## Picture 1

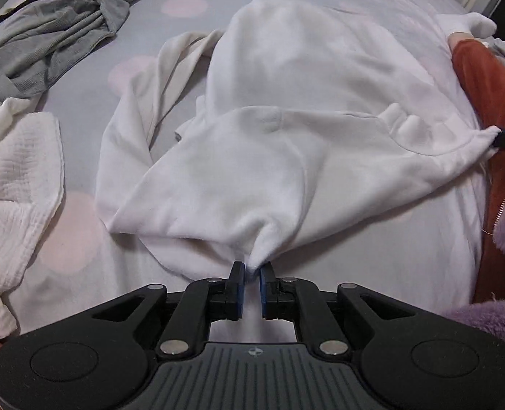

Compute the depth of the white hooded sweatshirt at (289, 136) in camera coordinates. The depth of the white hooded sweatshirt at (289, 136) is 19cm.
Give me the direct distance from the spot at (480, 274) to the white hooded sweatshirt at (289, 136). Going straight from the spot at (480, 274) to the white hooded sweatshirt at (289, 136) covers 26cm.
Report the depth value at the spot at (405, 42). The spot at (405, 42) sits 35cm from the camera.
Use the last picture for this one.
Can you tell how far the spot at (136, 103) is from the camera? The camera is separated from the spot at (136, 103) by 22cm.
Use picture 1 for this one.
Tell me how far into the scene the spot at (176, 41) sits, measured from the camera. The depth of the spot at (176, 41) is 25cm.
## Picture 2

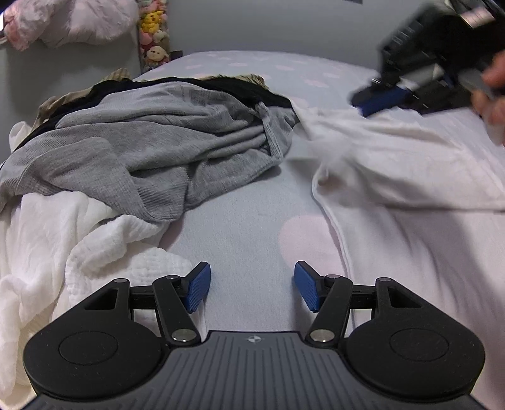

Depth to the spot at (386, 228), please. The depth of the spot at (386, 228) is 19cm.
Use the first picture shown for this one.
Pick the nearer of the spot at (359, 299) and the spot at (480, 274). Between the spot at (359, 299) and the spot at (480, 274), the lens is nearest to the spot at (359, 299).
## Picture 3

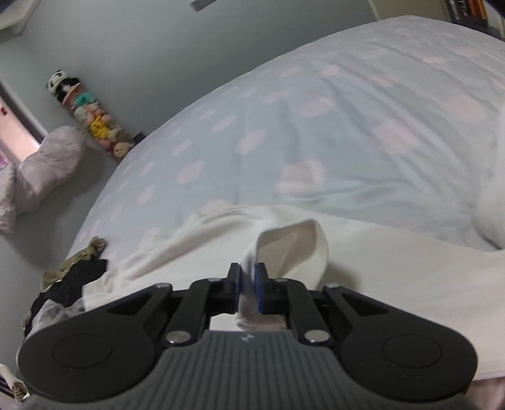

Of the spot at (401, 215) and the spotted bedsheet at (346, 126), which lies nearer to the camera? In the comparison between the spot at (401, 215) and the spotted bedsheet at (346, 126), the closer to the camera is the spot at (401, 215).
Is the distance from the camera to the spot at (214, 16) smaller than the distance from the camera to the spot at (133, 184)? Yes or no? No
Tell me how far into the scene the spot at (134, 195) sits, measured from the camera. The scene depth at the spot at (134, 195) is 63cm.
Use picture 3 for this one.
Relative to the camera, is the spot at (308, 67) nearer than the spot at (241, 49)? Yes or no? Yes
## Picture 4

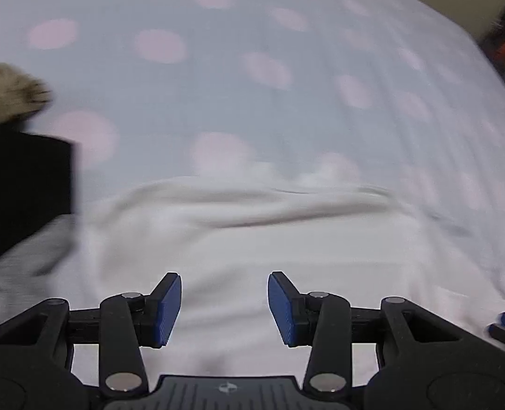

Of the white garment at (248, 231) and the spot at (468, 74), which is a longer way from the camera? Measured from the camera, the farther of the white garment at (248, 231) and the spot at (468, 74) is the spot at (468, 74).
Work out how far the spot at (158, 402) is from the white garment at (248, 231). Going straight from the spot at (158, 402) to the white garment at (248, 231) covers 27cm.
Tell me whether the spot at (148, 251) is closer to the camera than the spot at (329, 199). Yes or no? Yes
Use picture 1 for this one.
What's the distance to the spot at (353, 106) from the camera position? The scene depth at the spot at (353, 106) is 23cm.
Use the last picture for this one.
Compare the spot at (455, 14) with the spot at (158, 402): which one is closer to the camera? Between the spot at (455, 14) and the spot at (158, 402), the lens is nearest to the spot at (158, 402).
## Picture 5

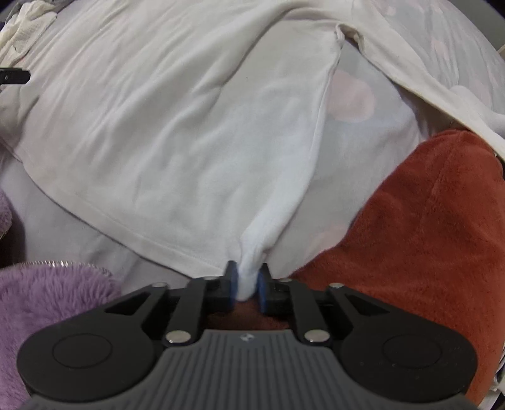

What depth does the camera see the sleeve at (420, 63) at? The camera sees the sleeve at (420, 63) at a depth of 24cm.
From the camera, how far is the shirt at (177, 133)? The camera's distance to the shirt at (177, 133) comes out to 19cm.
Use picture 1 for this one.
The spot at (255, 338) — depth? Relative to the camera, the spot at (255, 338) sits at a depth of 18cm.
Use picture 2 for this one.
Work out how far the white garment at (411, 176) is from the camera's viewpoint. Seen from the camera, the white garment at (411, 176) lies at a depth of 25cm.
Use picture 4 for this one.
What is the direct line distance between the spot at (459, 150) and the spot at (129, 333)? From the spot at (459, 150) to the spot at (129, 333) it is 64cm.
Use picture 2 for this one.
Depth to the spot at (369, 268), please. From the lens, the spot at (369, 268) is about 17cm away.
